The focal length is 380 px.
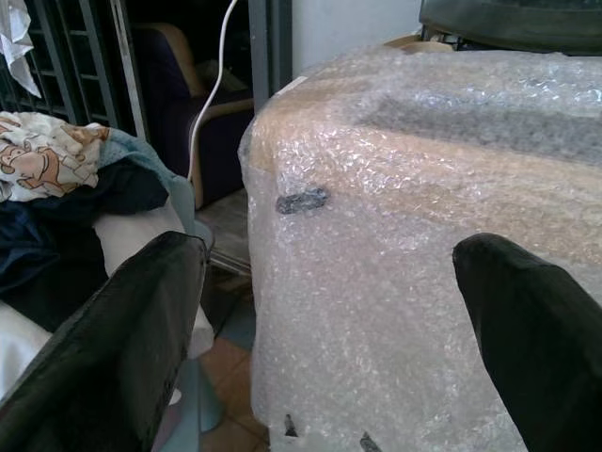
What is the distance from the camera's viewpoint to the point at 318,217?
0.347 metres

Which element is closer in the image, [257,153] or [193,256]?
[193,256]

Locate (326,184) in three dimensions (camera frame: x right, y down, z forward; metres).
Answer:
(0.024, -0.033, 0.336)

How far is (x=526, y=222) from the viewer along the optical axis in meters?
0.244

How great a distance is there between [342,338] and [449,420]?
10.5cm

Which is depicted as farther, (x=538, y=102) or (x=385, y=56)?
(x=385, y=56)

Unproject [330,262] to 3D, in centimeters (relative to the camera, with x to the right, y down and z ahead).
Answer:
(2.8, 3.6, 34.5)

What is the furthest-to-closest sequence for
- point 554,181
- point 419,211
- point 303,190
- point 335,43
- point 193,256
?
point 335,43, point 303,190, point 419,211, point 554,181, point 193,256

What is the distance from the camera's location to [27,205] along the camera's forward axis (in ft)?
1.332

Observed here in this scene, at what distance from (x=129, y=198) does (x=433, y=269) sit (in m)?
0.414

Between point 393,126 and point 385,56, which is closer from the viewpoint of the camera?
point 393,126

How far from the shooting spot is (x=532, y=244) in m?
0.244

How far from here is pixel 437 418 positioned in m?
0.302

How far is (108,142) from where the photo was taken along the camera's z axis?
1.663 feet

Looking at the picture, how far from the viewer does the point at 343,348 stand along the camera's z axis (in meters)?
0.352

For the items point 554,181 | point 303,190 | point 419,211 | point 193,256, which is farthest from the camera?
point 303,190

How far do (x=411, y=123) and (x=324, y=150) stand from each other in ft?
0.256

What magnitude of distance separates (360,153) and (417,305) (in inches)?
5.06

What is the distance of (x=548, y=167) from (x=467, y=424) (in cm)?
19.5

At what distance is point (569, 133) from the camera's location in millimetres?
246

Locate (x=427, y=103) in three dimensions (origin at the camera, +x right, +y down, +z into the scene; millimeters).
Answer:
(100, -93, 298)

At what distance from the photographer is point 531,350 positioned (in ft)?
0.229

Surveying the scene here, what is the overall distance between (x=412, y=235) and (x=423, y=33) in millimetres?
457
